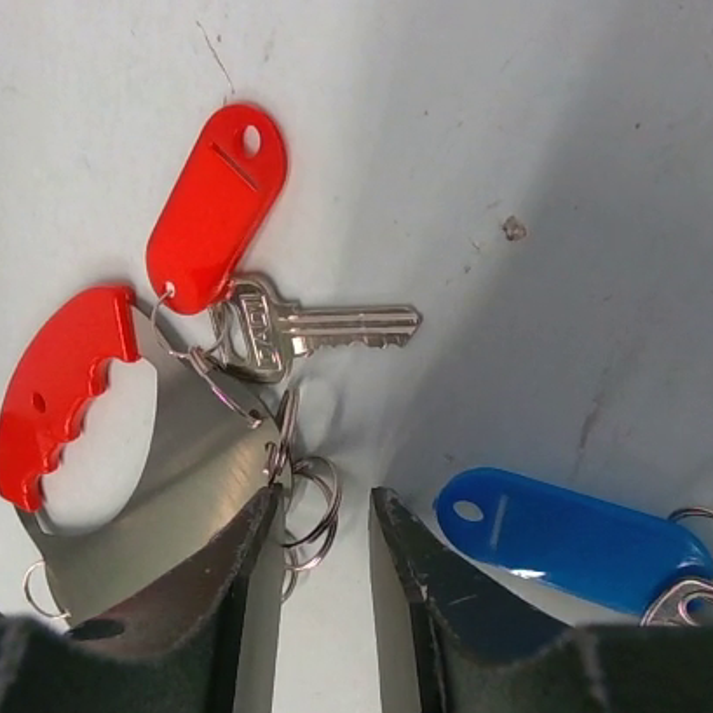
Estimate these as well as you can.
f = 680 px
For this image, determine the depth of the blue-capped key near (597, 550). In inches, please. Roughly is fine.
5 inches

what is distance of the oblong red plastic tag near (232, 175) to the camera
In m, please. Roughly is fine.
0.14 metres

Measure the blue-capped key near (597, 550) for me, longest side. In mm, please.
44 millimetres

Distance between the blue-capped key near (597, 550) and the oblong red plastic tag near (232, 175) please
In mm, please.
101 millimetres

